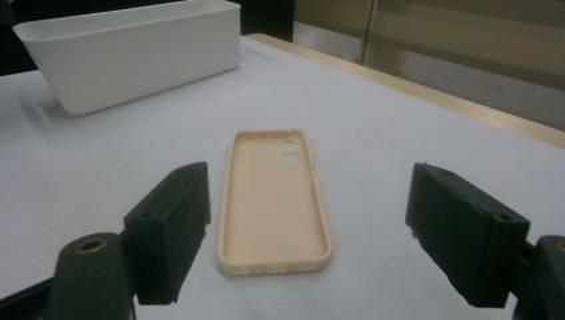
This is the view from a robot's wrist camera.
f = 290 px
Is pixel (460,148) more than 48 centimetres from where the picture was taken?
No
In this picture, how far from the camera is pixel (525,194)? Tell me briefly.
Approximately 25.5 centimetres.
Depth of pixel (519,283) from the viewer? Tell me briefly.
It's about 6.6 centimetres away.
